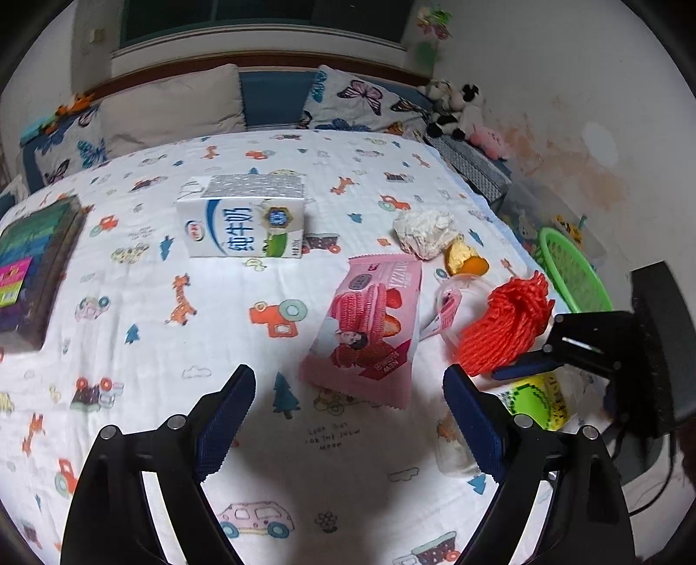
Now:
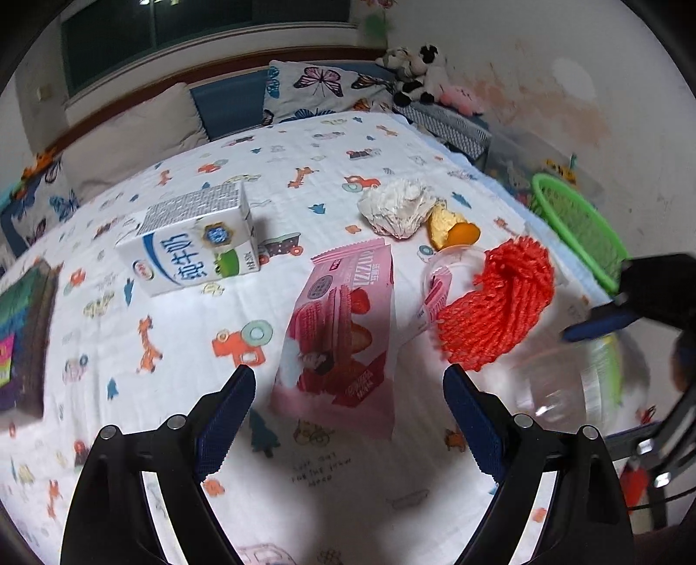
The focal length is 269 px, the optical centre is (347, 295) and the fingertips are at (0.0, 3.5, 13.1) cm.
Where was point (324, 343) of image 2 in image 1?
[360, 325]
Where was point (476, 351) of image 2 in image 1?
[478, 359]
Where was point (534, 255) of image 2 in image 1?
[541, 292]
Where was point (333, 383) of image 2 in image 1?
[364, 358]
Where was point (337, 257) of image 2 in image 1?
[374, 261]
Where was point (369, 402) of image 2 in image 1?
[392, 377]
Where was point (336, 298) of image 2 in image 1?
[374, 292]
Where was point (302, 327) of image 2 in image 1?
[343, 310]
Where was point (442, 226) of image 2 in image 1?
[458, 256]
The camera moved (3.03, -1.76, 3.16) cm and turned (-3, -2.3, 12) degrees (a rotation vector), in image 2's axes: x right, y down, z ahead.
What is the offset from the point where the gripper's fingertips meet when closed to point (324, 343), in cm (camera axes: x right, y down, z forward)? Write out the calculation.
In image 1: (360, 325)
Lens distortion: small
With the camera's turn undone = (360, 325) rotated by (3, 2.3, -12) degrees = (375, 307)
Disparity in x = 375 − 324 = 51 px
Pixels from centre = 375 − 347 = 28 px
Depth = (focal length × move right − pixels from centre × move ahead) / disparity = (269 × 3.03 − 28 × 3.16) / 51 = (815.07 − 88.48) / 51 = 726.59 / 51 = 14.2 cm
Right of the camera = (x − centre x) × depth / focal length = (324 − 347) × 14.2 / 269 = -1.2 cm
Down from the camera = (y − centre y) × depth / focal length = (343 − 295) × 14.2 / 269 = 2.5 cm
Offset = (right, down, depth) − fingertips = (-1.2, 2.5, 14.2) − (0.0, 3.5, 13.1) = (-1.2, -1.0, 1.1) cm
Between the fingers? maybe
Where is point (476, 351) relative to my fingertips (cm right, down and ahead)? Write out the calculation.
In image 1: (478, 359)
Lens distortion: large, but it mostly cancels out here
With the camera's turn undone = (478, 359) rotated by (3, 2.3, -12) degrees = (500, 316)
Disparity in y = 316 − 351 = -35 px
Pixels from centre = 316 − 295 = 21 px
Depth = (focal length × move down − pixels from centre × move ahead) / disparity = (269 × (-1.76) − 21 × 3.16) / (-35) = (-473.44 − 66.36) / (-35) = -539.8 / (-35) = 15.4 cm
Right of the camera ≈ 8.2 cm
Down from the camera ≈ 3.6 cm
Offset = (right, down, depth) − fingertips = (8.2, 3.6, 15.4) − (0.0, 3.5, 13.1) = (8.2, 0.1, 2.3) cm
Between the fingers? no
